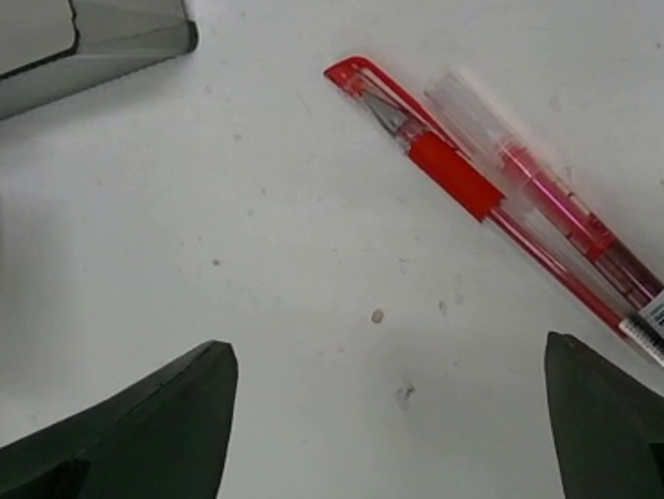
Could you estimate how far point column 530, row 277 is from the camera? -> Roughly 198mm from the viewpoint.
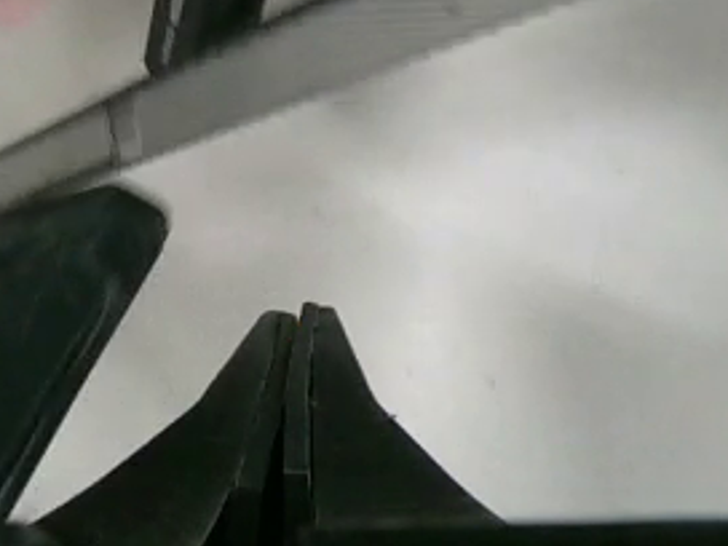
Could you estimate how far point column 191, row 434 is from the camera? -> Roughly 98mm from the viewpoint.
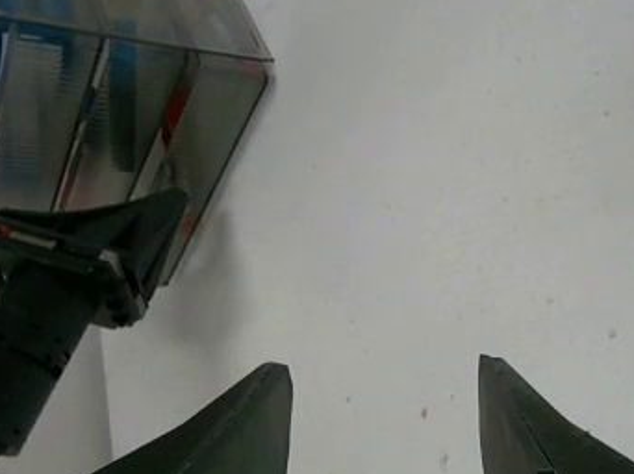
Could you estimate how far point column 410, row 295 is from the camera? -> Roughly 391mm from the viewpoint.
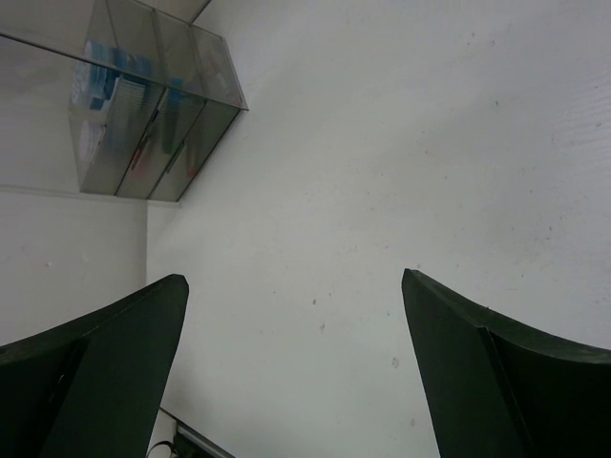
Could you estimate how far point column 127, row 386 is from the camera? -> Roughly 100mm from the viewpoint.
